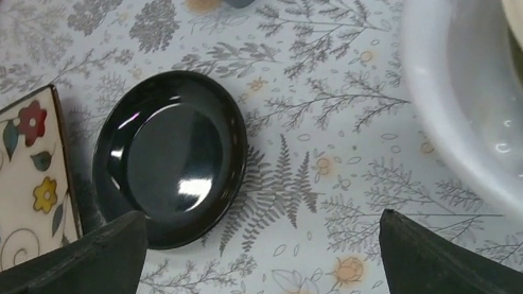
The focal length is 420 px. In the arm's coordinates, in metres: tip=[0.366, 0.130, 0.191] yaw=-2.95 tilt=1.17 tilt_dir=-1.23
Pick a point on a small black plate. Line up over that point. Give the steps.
Small black plate: pixel (171, 155)
Where the gripper would land: (347, 253)
Gap right in the image ≈ -0.142 m
Gap up in the image ≈ 0.085 m
Image right, in the arm's axes = (cos(yaw), sin(yaw)) = (cos(-2.95), sin(-2.95)) = (-0.982, -0.190)
Image up, in the arm's axes = (-sin(yaw), cos(yaw)) = (0.190, -0.982)
Move = gap right · image right + gap up · image up = -0.142 · (-0.982, -0.190) + 0.085 · (0.190, -0.982) = (0.156, -0.056) m
Target = tip + move = (0.366, 0.130) + (0.156, -0.056) = (0.522, 0.074) m
Length of the move = √(0.156² + (-0.056)²) = 0.166 m
Lined up before the move (within 0.02 m)? 0.166 ≥ 0.02, so no
